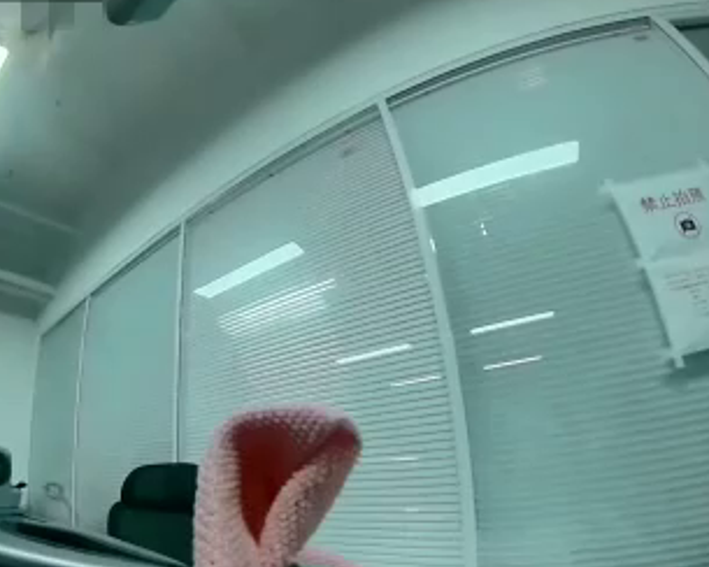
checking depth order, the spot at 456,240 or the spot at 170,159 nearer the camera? the spot at 456,240
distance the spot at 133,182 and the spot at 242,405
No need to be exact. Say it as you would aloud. one hundred eighty-six centimetres
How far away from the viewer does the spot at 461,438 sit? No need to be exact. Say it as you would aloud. seventy-nine centimetres
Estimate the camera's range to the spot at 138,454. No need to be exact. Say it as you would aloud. one hundred twenty-two centimetres
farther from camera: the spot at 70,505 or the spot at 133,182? the spot at 133,182
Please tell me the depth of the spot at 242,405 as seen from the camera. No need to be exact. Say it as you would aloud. one hundred eight centimetres
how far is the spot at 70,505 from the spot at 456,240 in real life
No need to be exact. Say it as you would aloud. two hundred thirty-five centimetres
